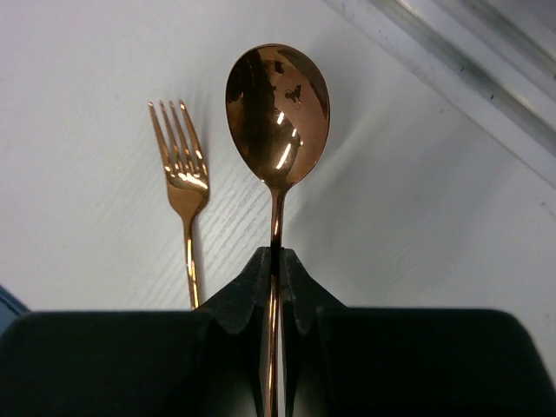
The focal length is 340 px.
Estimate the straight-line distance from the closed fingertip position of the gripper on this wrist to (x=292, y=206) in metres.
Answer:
0.038

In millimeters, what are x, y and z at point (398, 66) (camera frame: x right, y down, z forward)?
(59, -68, 163)

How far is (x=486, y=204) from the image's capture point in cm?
16.5

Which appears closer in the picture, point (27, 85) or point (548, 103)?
point (548, 103)

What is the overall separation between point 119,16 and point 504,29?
194mm

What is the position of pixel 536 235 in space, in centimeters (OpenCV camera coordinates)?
(12.8, 1.4, 16.5)

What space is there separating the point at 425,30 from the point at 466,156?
0.066 m

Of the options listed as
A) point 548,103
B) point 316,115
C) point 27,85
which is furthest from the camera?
point 27,85

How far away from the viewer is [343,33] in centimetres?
16.4

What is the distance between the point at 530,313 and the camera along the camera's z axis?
0.170 meters

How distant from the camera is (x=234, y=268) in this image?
0.189 m

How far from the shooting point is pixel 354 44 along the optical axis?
16.4 centimetres

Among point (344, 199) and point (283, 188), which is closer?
point (283, 188)

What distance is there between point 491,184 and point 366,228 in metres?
0.062

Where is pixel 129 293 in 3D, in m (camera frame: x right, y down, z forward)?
(-0.086, 0.051, 0.201)

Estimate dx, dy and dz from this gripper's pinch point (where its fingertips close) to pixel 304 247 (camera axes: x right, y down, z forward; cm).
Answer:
(1.6, 0.0, 3.3)

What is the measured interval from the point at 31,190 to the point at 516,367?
0.239 m

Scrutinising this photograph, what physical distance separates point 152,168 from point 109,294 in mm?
81

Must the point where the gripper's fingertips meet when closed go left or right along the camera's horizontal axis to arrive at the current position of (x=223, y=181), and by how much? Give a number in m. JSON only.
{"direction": "left", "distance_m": 0.027}

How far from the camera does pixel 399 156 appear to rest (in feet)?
0.551

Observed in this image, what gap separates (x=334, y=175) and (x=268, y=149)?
0.057 metres

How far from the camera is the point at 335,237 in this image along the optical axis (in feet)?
0.585

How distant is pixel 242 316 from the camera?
0.077m

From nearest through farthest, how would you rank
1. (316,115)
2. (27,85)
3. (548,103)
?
(316,115) < (548,103) < (27,85)

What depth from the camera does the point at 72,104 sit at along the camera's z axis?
0.189 meters

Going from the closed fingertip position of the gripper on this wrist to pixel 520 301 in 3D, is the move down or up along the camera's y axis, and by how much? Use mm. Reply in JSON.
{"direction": "down", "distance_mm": 26}

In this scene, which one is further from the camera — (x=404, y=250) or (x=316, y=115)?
(x=404, y=250)
